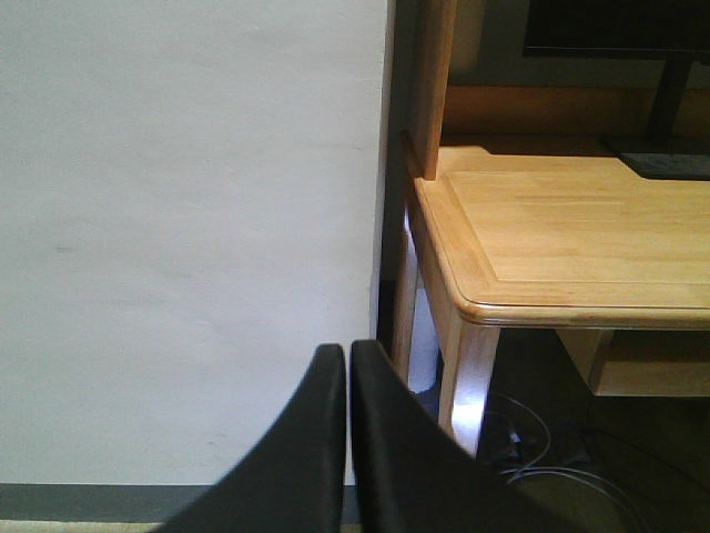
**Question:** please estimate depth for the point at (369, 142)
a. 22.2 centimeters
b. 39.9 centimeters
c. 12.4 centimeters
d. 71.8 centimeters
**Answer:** d

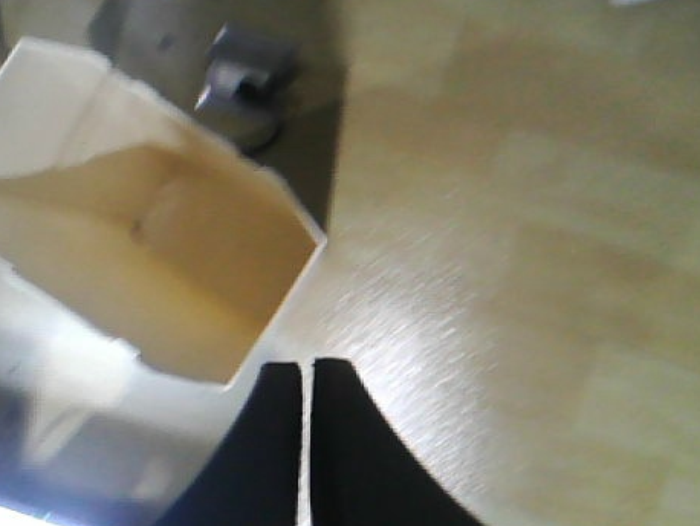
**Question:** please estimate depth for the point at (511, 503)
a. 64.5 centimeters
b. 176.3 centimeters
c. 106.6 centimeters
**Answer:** c

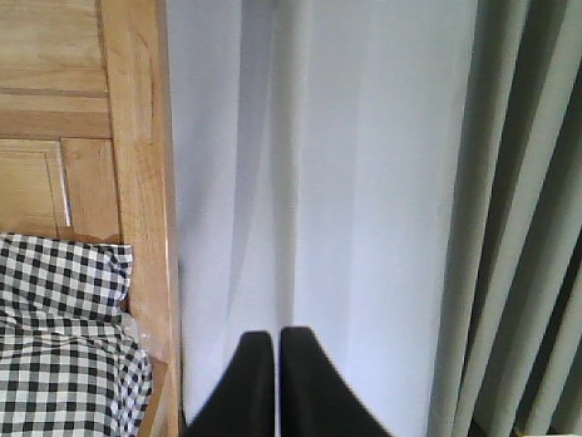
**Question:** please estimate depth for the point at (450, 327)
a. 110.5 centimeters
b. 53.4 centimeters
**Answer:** a

